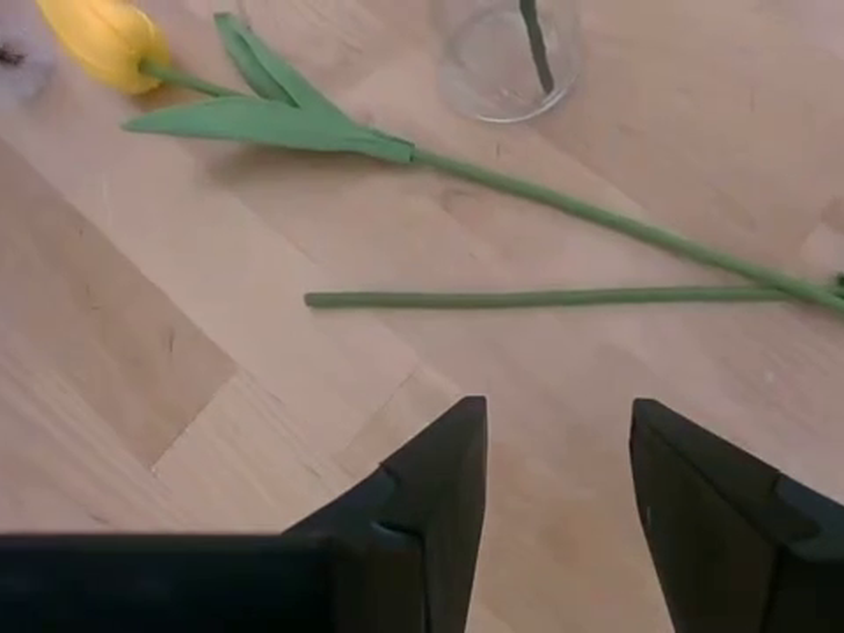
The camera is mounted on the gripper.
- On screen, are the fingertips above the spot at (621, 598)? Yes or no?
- yes
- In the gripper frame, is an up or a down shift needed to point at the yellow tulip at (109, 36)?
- up
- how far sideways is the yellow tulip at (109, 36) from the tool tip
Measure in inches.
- left by 6.3 in
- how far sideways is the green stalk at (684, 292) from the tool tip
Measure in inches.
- right by 2.0 in
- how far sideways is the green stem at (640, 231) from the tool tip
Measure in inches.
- right by 1.4 in
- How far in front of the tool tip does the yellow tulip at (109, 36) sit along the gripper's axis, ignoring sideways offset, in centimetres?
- 13.8 cm
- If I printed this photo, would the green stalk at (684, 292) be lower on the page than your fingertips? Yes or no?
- no
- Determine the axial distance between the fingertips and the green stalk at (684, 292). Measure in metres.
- 0.094 m
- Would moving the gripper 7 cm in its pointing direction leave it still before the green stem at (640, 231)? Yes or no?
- yes
